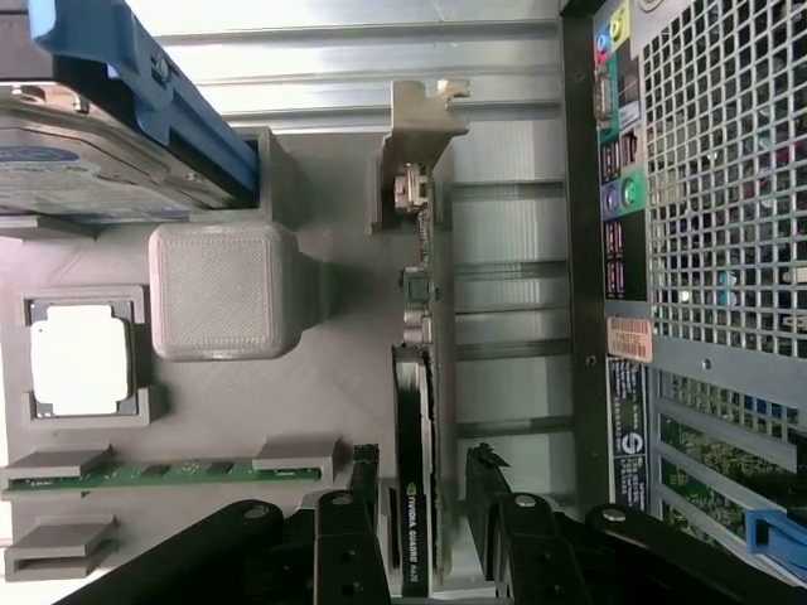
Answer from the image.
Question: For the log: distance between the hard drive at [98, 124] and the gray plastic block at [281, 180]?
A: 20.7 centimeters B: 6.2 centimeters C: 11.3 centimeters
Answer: C

